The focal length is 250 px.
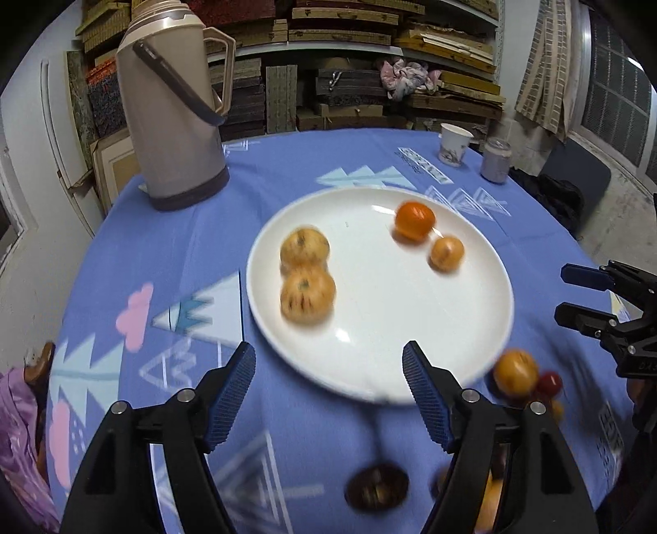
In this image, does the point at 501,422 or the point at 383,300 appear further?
the point at 383,300

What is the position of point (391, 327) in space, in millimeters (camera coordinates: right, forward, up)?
(53, 212, -41)

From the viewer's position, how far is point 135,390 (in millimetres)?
165

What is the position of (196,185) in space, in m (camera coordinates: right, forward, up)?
(-0.212, 0.343, 0.151)

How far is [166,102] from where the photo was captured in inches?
8.86

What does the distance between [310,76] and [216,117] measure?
1.265 metres

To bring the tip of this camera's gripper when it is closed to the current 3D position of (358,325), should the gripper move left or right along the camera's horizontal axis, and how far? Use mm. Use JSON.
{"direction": "right", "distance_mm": 25}

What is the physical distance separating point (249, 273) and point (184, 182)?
245mm

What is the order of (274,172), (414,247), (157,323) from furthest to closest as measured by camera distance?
1. (274,172)
2. (414,247)
3. (157,323)

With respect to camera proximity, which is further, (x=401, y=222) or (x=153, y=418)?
(x=401, y=222)

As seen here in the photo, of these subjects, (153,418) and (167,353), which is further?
(167,353)

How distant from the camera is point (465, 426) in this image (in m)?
0.061

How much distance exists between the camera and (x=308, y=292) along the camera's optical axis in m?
0.194

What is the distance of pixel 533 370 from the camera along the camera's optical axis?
150mm

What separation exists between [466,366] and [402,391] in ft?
0.210

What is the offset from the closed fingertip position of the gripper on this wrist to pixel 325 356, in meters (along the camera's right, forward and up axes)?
(-0.003, 0.059, -0.024)

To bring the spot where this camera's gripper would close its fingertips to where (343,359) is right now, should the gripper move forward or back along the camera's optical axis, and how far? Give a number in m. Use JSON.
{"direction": "forward", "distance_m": 0.061}

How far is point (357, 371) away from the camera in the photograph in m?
0.183

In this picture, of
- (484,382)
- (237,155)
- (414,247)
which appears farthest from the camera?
(237,155)

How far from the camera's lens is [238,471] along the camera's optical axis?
135mm

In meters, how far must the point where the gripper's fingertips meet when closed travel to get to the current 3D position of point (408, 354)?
0.042

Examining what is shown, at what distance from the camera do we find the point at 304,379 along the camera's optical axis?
7.38 inches

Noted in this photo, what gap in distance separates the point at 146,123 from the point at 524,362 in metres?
0.518

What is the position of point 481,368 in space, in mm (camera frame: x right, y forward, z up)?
(111, 154, -65)

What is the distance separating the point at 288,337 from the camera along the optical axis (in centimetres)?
19.0

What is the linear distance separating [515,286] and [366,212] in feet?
0.701

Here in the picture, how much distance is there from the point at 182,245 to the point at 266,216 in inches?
4.73
